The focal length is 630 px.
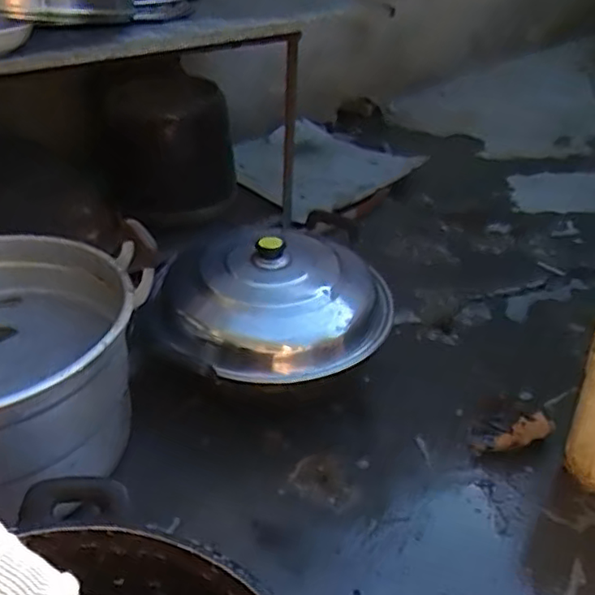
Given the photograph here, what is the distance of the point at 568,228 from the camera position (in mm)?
1536

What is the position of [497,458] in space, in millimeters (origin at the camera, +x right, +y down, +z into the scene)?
(271, 218, 868)

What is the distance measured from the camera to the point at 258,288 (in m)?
0.858

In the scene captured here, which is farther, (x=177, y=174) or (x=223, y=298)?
(x=177, y=174)

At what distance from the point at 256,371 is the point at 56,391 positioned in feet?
0.849

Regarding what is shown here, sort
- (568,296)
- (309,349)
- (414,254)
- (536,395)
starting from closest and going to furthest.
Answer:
(309,349), (536,395), (568,296), (414,254)

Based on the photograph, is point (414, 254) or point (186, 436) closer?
point (186, 436)

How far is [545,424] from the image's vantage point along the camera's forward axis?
883 mm

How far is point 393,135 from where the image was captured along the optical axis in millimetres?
2211

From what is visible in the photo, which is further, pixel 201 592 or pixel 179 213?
pixel 179 213

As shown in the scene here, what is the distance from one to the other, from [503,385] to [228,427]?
443mm

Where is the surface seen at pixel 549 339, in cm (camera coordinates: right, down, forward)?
(43.7, 7.3, 111.9)

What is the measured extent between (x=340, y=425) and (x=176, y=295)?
296 millimetres

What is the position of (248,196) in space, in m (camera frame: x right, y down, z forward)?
(-0.107, -0.220, 1.374)

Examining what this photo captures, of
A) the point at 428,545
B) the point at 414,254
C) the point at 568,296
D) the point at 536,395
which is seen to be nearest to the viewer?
the point at 428,545

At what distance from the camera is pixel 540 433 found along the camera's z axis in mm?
878

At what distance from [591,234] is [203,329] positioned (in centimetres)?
107.8

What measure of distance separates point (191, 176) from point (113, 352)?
52.8 centimetres

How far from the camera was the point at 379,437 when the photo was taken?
891 millimetres

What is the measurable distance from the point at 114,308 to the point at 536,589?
0.615 m

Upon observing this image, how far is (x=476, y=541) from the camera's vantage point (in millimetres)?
761

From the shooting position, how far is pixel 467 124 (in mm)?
2156

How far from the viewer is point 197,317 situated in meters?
0.844
